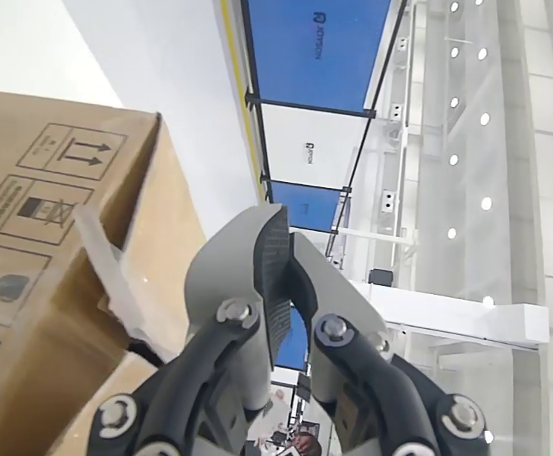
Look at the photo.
Query: Estimate depth: the surface at (213, 41).
Result: 7.4 ft
Query: Estimate depth: the surface at (30, 127).
Result: 0.7 ft
Query: Estimate depth: the surface at (105, 223).
Result: 0.6 ft
Query: Estimate depth: the surface at (411, 165).
Result: 34.0 ft
Query: Estimate depth: the surface at (162, 107).
Result: 5.8 ft
Query: Estimate depth: the surface at (322, 23).
Result: 7.9 ft
Query: What's the z-distance of the surface at (540, 372) from the camera?
Result: 23.2 ft
